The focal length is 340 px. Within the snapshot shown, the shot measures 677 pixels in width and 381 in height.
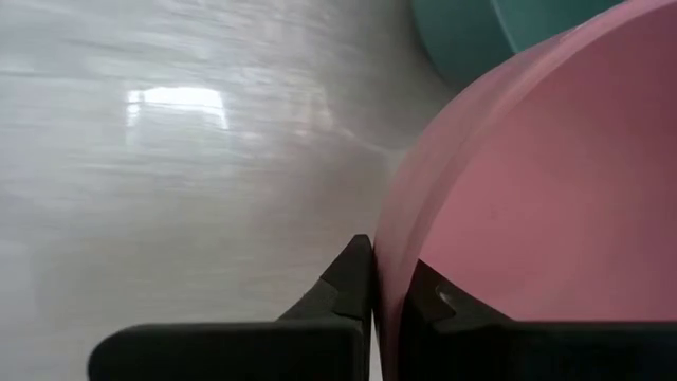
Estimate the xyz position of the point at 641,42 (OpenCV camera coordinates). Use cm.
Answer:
(8.3, -4.2, 9.4)

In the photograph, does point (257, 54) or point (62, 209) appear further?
point (257, 54)

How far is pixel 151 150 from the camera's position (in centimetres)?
14.7

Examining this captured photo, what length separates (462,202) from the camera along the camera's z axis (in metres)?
0.115

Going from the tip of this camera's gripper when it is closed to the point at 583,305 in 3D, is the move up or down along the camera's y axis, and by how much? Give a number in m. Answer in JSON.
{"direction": "down", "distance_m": 0.026}

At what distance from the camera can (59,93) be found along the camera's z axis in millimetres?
131

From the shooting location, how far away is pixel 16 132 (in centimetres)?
12.6

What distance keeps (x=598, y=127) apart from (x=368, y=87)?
108mm

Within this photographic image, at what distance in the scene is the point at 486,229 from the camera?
4.80 inches

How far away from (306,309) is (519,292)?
0.106 metres

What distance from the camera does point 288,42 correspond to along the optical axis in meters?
0.167

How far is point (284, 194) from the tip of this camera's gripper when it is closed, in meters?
0.073

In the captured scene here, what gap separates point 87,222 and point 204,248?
4.7 centimetres

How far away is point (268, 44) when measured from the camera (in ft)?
0.539

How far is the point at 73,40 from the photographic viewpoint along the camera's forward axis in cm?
13.2

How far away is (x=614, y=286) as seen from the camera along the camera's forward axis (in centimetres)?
13.6

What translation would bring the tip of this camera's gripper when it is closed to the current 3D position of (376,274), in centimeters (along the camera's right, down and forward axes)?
(-0.1, 0.1, -2.3)

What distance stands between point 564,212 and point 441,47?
0.105m

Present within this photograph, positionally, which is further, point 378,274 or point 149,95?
point 149,95

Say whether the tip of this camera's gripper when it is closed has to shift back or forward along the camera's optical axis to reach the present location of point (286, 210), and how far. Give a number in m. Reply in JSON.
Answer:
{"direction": "forward", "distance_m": 0.061}

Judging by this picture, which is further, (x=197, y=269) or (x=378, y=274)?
(x=197, y=269)

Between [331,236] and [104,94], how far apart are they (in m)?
0.120

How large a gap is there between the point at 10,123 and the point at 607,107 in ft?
0.686

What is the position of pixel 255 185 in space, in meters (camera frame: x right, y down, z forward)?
(-0.041, -0.004, 0.164)

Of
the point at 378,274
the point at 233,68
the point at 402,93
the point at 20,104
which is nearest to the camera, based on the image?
the point at 378,274

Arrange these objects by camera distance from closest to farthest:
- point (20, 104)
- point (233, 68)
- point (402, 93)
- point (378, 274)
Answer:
point (378, 274), point (20, 104), point (233, 68), point (402, 93)

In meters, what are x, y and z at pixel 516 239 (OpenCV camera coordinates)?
(0.066, 0.017, 0.128)
